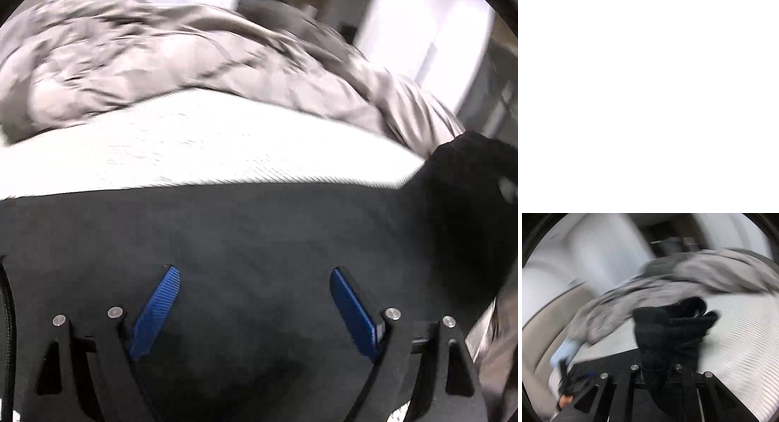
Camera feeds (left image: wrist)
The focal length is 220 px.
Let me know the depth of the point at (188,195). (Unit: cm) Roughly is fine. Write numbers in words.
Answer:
twenty-one centimetres
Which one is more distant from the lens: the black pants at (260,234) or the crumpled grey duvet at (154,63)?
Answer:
the crumpled grey duvet
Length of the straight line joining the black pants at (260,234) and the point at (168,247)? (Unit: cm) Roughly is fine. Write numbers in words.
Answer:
eight centimetres
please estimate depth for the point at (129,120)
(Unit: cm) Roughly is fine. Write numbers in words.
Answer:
thirty-one centimetres
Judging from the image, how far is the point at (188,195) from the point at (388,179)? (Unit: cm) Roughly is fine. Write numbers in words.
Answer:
thirty-eight centimetres
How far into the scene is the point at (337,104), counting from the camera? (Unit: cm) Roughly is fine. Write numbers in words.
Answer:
fifty centimetres
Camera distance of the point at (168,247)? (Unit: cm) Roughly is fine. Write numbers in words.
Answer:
seventeen centimetres
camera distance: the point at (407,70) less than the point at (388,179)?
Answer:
no
